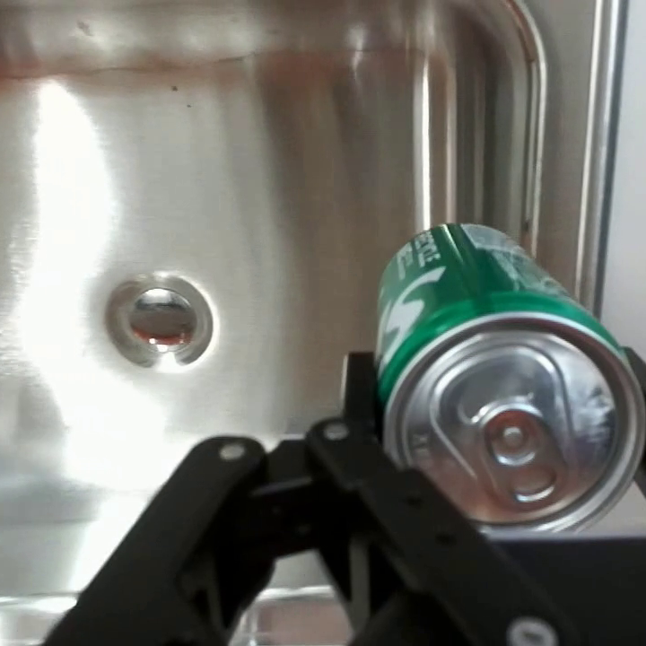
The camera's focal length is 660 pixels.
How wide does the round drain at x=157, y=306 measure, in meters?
Roughly 0.065 metres
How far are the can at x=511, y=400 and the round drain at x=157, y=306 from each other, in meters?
Roughly 0.316 metres
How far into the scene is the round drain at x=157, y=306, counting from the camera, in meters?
Roughly 0.405 metres
